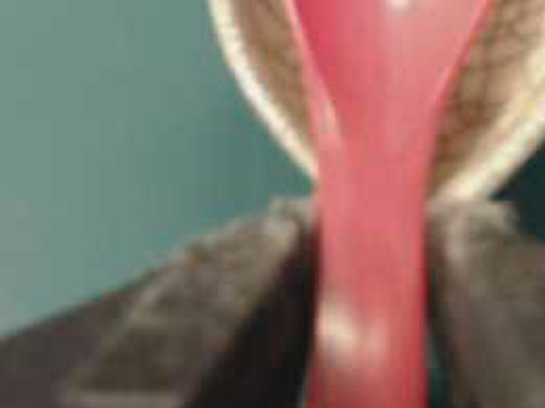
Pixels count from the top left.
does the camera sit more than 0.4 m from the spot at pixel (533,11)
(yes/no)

no

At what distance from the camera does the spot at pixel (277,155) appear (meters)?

about 0.205 m

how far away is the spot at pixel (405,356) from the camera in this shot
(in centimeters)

about 16.1 cm

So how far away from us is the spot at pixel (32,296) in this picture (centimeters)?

about 19.6 cm

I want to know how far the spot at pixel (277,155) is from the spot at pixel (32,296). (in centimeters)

about 4.1 cm

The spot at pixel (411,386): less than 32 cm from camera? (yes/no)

yes

